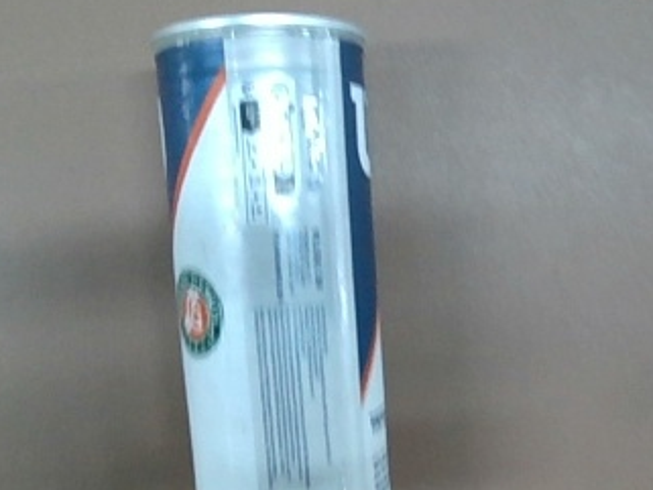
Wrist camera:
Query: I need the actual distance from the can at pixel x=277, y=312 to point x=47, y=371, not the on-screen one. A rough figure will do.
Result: Straight line: 6 inches.
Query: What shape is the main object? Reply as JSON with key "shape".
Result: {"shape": "cylinder"}
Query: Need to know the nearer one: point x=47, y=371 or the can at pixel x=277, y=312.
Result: That would be the can at pixel x=277, y=312.
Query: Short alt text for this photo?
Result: Labelled container against a plain brownish-grey background
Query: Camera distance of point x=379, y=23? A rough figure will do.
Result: About 13 inches.
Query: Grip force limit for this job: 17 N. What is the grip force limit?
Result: The grip force limit is 17 N.
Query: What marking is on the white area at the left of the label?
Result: A round green and orange logo
